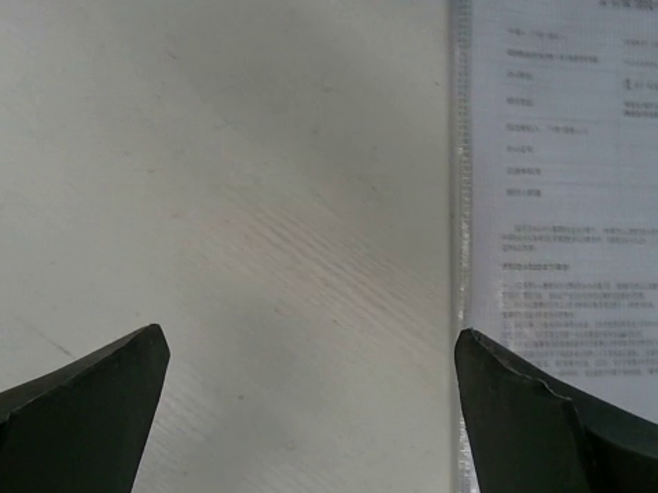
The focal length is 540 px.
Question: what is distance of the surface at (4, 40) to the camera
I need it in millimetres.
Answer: 259 millimetres

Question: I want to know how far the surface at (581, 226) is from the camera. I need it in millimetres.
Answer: 281 millimetres

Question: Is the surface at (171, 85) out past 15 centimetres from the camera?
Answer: Yes

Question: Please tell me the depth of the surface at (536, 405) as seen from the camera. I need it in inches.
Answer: 3.6 inches

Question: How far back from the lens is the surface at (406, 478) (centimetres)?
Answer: 26.4 centimetres

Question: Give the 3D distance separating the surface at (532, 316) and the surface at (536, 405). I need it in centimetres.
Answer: 19.3 centimetres

